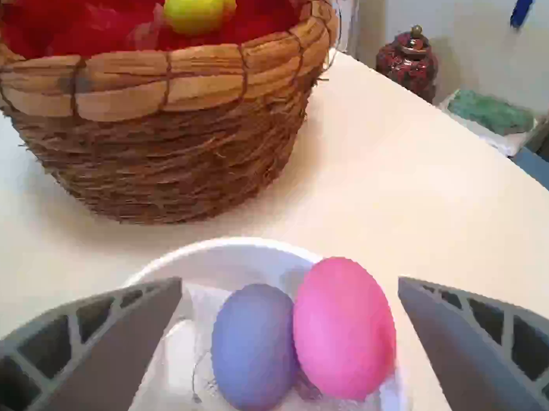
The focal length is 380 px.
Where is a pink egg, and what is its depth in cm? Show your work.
Position in the image: (344, 327)
Endpoints: (344, 258), (344, 398)
Size in pixels = 398 - 258 = 140 px
Real size ≈ 5.3 cm
Distance from the camera = focal length * real size / size in pixels = 380 * 5.3 / 140 = 14.4 cm
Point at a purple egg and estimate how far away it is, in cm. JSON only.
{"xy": [254, 360], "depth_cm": 15.1}
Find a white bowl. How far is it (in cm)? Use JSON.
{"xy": [229, 263], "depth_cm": 19.5}
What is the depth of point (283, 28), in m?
0.269
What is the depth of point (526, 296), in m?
0.237
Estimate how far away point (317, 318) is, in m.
0.143
